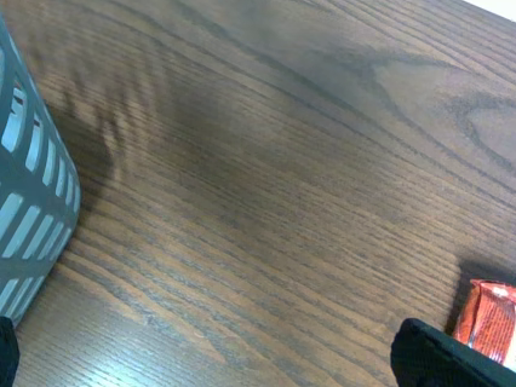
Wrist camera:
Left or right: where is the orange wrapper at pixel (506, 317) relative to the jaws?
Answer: Right.
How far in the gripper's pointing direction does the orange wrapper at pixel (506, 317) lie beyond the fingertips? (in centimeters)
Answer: 11.7 centimeters.
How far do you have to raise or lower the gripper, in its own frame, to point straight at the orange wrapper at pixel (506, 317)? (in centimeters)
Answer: 10.0 centimeters down.
